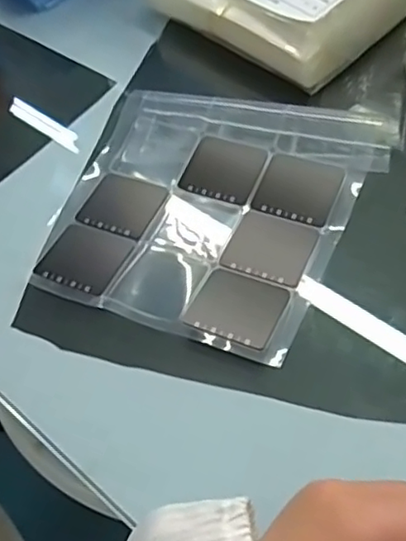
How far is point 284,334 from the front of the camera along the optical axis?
385 millimetres

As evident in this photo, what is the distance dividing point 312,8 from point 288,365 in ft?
0.915

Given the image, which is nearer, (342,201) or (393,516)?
(393,516)

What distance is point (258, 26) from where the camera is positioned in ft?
1.653

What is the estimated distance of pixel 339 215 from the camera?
43.2 cm

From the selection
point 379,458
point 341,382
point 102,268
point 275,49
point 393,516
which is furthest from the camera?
point 379,458

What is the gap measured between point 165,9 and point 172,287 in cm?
29.6

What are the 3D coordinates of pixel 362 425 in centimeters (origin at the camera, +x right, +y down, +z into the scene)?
(19.6, 19.1, 76.8)

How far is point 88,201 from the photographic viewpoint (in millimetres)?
478

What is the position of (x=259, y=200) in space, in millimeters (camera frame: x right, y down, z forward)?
(40, -50, 452)

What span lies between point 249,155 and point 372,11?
16.1cm

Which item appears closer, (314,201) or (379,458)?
(314,201)

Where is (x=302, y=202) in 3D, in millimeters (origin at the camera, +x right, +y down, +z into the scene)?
(70, -48, 444)

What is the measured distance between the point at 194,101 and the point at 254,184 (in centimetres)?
9.2

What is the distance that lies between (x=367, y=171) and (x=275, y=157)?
6.8 centimetres

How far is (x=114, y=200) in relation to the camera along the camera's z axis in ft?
1.555

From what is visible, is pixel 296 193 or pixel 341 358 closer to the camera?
pixel 341 358

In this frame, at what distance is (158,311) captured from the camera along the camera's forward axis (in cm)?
40.9

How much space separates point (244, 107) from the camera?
1.598 feet

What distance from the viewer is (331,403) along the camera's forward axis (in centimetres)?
37.4

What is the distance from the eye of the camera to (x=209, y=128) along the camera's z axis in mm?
496

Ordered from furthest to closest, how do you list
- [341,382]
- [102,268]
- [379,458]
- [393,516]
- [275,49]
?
[379,458], [275,49], [102,268], [341,382], [393,516]

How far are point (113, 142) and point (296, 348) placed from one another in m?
0.228
